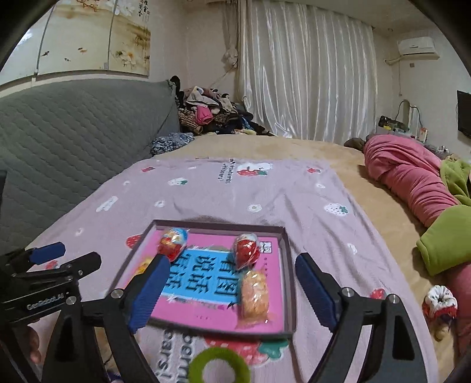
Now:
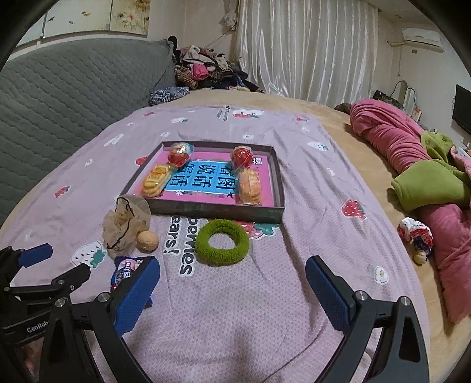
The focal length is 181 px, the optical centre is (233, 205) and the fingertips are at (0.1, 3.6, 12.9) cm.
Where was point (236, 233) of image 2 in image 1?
[236, 366]
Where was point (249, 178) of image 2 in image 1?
[254, 289]
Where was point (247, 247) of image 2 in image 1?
[248, 380]
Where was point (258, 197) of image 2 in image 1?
[264, 313]
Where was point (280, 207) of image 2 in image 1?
[291, 330]
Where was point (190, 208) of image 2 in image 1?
[184, 326]
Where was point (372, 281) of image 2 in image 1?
out of view
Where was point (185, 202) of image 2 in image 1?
[176, 323]
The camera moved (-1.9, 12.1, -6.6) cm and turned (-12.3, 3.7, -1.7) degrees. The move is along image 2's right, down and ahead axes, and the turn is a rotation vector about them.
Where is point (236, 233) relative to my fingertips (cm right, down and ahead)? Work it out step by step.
Same point in image 1: (236, 366)
Lens distortion: too large to triangulate
Depth ≈ 26.7 cm
Right of the camera = (x − centre x) × depth / focal length = (236 − 233) × 26.7 / 181 = 0.4 cm
Down from the camera = (y − centre y) × depth / focal length = (233 − 205) × 26.7 / 181 = 4.1 cm
Offset = (right, down, depth) − fingertips = (0.4, 4.1, 26.7) − (0.1, 3.6, 12.9) = (0.3, 0.5, 13.8) cm
Between the fingers? no
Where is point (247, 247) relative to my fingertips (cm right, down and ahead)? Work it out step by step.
Same point in image 1: (248, 380)
Lens distortion: too large to triangulate
Depth ≈ 24.6 cm
Right of the camera = (x − centre x) × depth / focal length = (247 − 233) × 24.6 / 181 = 1.9 cm
Down from the camera = (y − centre y) × depth / focal length = (247 − 205) × 24.6 / 181 = 5.7 cm
Offset = (right, down, depth) − fingertips = (1.9, 5.7, 24.6) − (0.1, 3.6, 12.9) = (1.8, 2.1, 11.7) cm
Between the fingers? no
